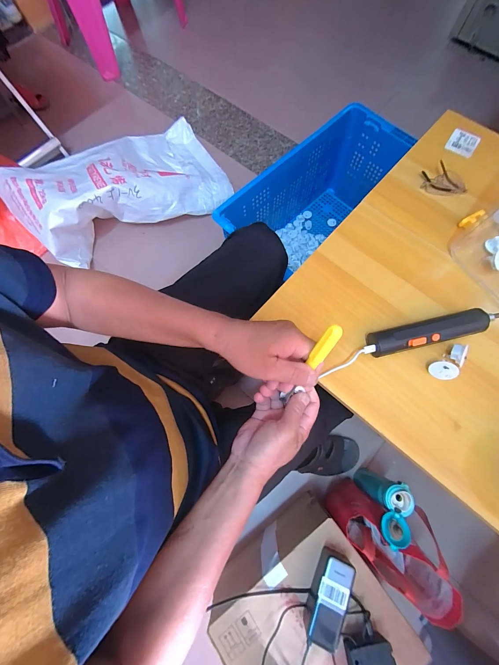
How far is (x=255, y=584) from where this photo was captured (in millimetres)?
530

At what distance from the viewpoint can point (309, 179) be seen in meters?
0.92

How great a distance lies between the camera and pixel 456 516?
0.70 m

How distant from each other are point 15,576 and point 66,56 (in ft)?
6.59

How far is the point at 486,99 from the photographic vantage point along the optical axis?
1254 millimetres

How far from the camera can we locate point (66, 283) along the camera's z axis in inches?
12.83

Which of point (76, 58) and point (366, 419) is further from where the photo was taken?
point (76, 58)

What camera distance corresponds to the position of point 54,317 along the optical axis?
13.09 inches

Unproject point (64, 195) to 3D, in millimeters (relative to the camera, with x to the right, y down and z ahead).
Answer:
(-558, -412, 818)

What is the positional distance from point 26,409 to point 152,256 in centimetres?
94.1

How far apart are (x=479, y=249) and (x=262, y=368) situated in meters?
0.41

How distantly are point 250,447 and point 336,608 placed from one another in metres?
0.41

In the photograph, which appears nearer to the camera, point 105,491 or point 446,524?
point 105,491

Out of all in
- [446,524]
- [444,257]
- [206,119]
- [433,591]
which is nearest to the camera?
[444,257]

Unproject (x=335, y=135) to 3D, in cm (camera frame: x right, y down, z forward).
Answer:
(26.4, -60.7, 83.7)

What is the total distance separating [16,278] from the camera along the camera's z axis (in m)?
0.27

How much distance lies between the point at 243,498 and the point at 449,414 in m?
0.29

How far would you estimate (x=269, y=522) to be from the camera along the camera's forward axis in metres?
0.74

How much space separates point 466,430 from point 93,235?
3.926ft

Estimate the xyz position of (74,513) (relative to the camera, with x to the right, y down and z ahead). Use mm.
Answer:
(-122, 126, 189)

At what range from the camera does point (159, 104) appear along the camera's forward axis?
120.2cm

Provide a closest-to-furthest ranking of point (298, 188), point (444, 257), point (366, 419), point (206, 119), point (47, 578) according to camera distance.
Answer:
point (47, 578) → point (366, 419) → point (444, 257) → point (298, 188) → point (206, 119)

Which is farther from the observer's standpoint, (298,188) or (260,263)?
(298,188)
